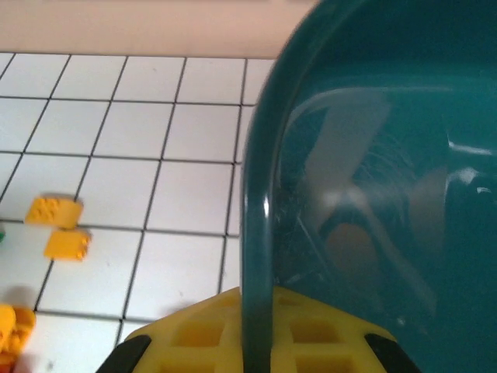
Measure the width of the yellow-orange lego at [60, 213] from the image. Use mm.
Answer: 34 mm
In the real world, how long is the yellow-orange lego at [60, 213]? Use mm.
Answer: 58 mm
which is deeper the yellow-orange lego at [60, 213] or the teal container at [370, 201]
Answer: the yellow-orange lego
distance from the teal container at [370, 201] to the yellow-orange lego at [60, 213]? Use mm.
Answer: 352 mm
